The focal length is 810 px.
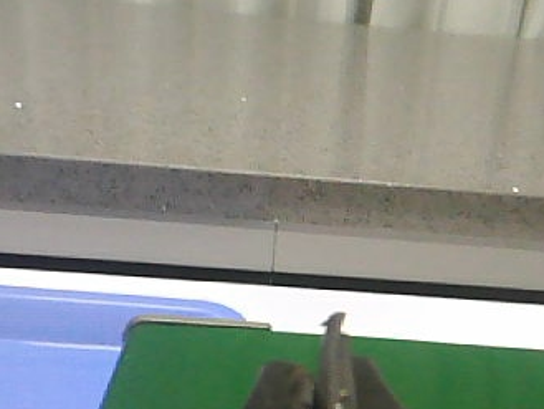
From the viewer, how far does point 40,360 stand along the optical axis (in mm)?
525

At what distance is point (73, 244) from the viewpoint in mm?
635

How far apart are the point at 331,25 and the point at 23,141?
24.94 inches

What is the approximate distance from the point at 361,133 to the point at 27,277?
296 millimetres

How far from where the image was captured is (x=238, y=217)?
0.614 meters

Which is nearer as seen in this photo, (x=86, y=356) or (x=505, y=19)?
(x=86, y=356)

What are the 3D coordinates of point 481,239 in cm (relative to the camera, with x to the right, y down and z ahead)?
(16.1, 2.7, 61.4)

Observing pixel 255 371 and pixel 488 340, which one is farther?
pixel 488 340

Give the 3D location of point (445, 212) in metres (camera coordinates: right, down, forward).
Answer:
(0.131, 0.006, 0.604)

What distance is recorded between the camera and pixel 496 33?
46.32 inches

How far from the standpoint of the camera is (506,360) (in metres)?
0.441

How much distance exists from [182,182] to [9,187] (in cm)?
12.7

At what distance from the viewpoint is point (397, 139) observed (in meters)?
0.704

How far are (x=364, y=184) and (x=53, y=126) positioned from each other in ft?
0.831

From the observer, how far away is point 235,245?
0.631m

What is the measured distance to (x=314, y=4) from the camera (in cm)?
118.2

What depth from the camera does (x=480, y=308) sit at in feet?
2.047

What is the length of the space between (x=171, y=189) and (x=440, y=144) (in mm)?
242

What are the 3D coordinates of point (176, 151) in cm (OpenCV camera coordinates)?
(-7.3, -4.0, 62.7)

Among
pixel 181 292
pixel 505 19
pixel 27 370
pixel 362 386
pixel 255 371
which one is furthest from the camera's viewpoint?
pixel 505 19

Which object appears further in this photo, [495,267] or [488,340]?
[495,267]

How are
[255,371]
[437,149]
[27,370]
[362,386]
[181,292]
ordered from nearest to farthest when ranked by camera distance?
[362,386] → [255,371] → [27,370] → [181,292] → [437,149]

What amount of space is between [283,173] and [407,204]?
96 millimetres
